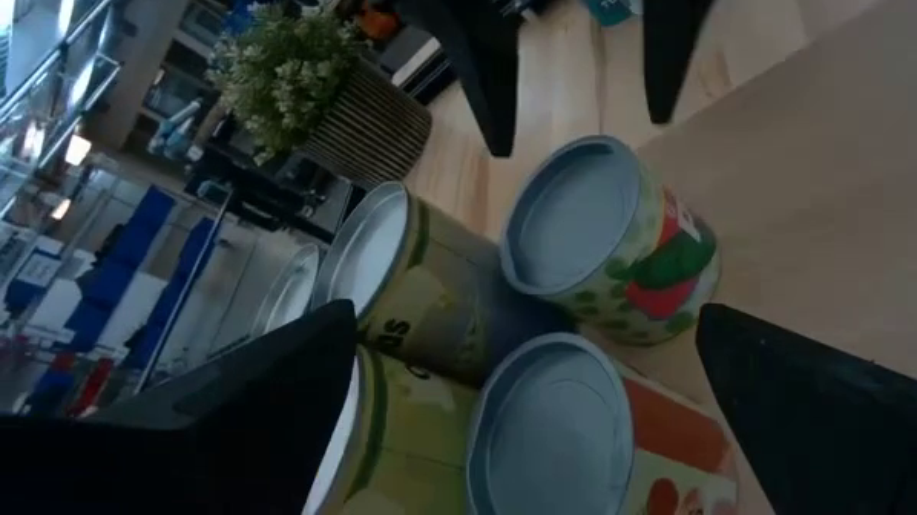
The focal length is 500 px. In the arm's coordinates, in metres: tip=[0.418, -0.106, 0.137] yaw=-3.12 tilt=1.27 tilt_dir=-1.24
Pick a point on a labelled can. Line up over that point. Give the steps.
Labelled can: pixel (445, 316)
Going straight down, the gripper lands at: (648, 400)
Error right in the image ~ -0.064 m
Error up in the image ~ 0.050 m
Image right, in the arm's axes = (cos(yaw), sin(yaw)) = (cos(-3.12), sin(-3.12)) = (-1.000, -0.022)
Image up, in the arm's axes = (-sin(yaw), cos(yaw)) = (0.022, -1.000)
Move = error right * image right + error up * image up = -0.064 * (-1.000, -0.022) + 0.050 * (0.022, -1.000) = (0.065, -0.049) m
Target = tip + move = (0.418, -0.106) + (0.065, -0.049) = (0.483, -0.155) m
Distance to move = sqrt(0.065**2 + (-0.049)**2) = 0.081 m
Lined up already (within 0.02 m)? 0.081 >= 0.02, so no
